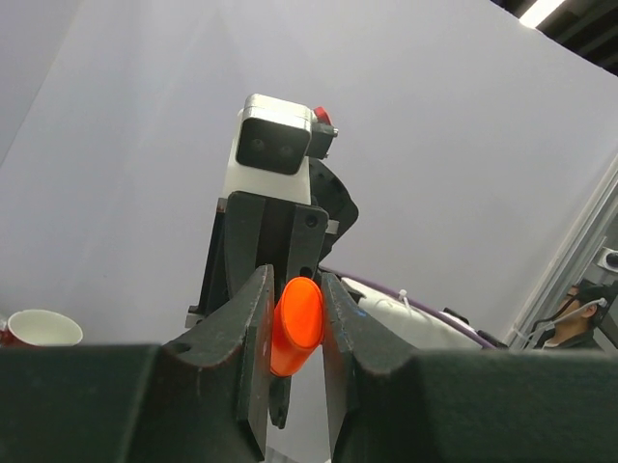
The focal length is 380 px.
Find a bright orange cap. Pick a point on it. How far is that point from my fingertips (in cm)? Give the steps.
Where the fingertips would meet: at (297, 280), depth ~ 14.9 cm
Bright orange cap: at (299, 313), depth ~ 12.2 cm
Forward = object depth - fingertip depth = 12.2 - 14.9 = -2.7 cm
Right of the fingertips ~ 0.1 cm
Down from the fingertips ~ 0.7 cm
Total distance = sqrt(forward**2 + right**2 + down**2) = sqrt((-2.7)**2 + 0.1**2 + 0.7**2) = 2.8 cm
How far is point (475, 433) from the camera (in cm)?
3.0
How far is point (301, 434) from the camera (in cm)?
75.6
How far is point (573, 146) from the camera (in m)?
0.651
